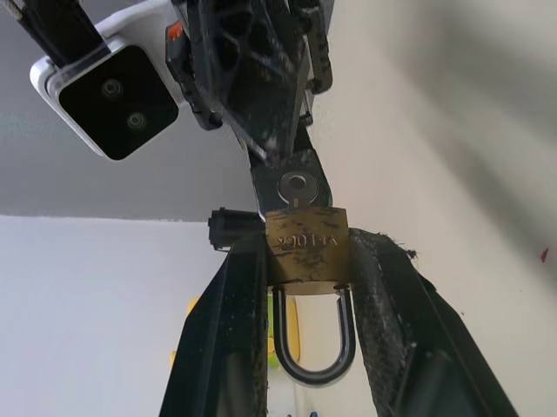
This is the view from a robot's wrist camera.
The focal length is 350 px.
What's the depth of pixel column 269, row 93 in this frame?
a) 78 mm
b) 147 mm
a
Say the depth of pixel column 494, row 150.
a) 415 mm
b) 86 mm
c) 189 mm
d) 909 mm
c
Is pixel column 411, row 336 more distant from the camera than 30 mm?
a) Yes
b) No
a
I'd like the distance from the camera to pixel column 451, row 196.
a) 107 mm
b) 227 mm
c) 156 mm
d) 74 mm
b
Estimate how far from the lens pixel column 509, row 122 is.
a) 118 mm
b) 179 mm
b
